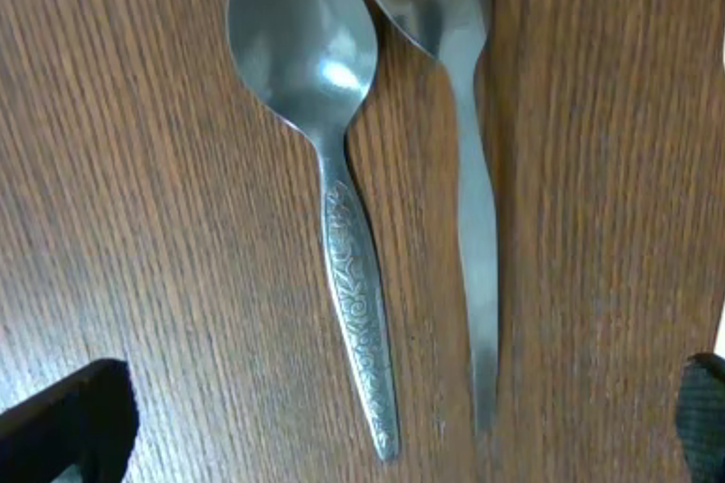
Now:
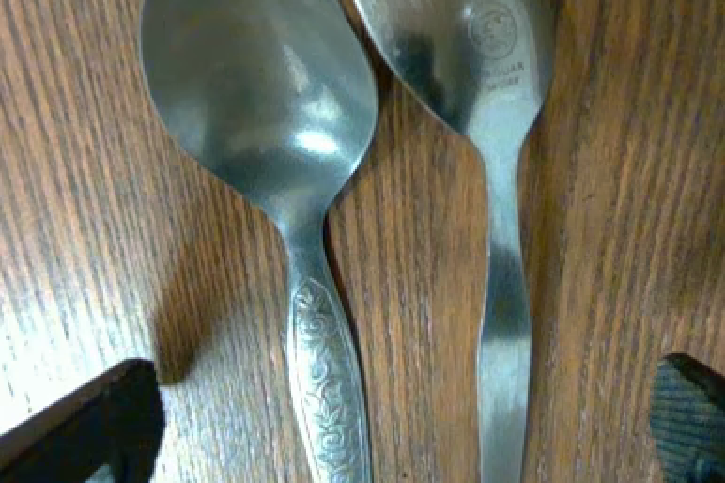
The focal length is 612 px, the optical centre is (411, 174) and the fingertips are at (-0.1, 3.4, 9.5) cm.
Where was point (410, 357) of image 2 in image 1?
[411, 241]
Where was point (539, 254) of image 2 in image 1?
[499, 157]
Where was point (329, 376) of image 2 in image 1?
[353, 256]
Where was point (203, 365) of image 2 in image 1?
[261, 253]
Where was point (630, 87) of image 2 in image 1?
[550, 32]
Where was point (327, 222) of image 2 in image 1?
[346, 138]
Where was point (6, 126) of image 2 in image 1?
[124, 81]
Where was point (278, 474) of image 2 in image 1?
[318, 341]
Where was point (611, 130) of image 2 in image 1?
[540, 64]
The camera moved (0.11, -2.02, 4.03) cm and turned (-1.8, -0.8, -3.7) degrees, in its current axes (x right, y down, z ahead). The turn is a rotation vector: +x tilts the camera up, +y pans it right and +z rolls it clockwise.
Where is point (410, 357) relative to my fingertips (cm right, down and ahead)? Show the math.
Same point in image 1: (411, 241)
Lens distortion: small
With the camera's turn undone = (411, 241) rotated by (1.8, 0.8, 3.7) degrees = (416, 222)
Shift in y = 222 − 357 = -135 px
Pixels from centre = 222 − 174 = 48 px
Depth = (focal length × move down − pixels from centre × move ahead) ÷ shift = (612 × (-2.02) − 48 × 4.03) ÷ (-135) = (-1236.24 − 193.44) ÷ (-135) = -1429.68 ÷ (-135) = 10.6 cm
Right of the camera = (x − centre x) × depth ÷ focal length = (410 − 411) × 10.6 ÷ 612 = 0.0 cm
Down from the camera = (y − centre y) × depth ÷ focal length = (357 − 174) × 10.6 ÷ 612 = 3.2 cm
From the fingertips = (right, down, depth) − fingertips = (0.0, 3.2, 10.6) − (-0.1, 3.4, 9.5) = (0.1, -0.2, 1.1) cm
Is that point where the fingertips would close? maybe
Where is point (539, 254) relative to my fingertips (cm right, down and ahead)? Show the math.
Same point in image 1: (499, 157)
Lens distortion: small
With the camera's turn undone = (499, 157) rotated by (1.8, 0.8, 3.7) degrees = (509, 144)
Shift in y = 144 − 254 = -110 px
Pixels from centre = 144 − 174 = -30 px
Depth = (focal length × move down − pixels from centre × move ahead) ÷ shift = (612 × (-2.02) − (-30) × 4.03) ÷ (-110) = (-1236.24 − (-120.9)) ÷ (-110) = -1115.34 ÷ (-110) = 10.1 cm
Right of the camera = (x − centre x) × depth ÷ focal length = (539 − 411) × 10.1 ÷ 612 = 2.1 cm
Down from the camera = (y − centre y) × depth ÷ focal length = (254 − 174) × 10.1 ÷ 612 = 1.3 cm
From the fingertips = (right, down, depth) − fingertips = (2.1, 1.3, 10.1) − (-0.1, 3.4, 9.5) = (2.2, -2.1, 0.6) cm
Is that point where the fingertips would close? no
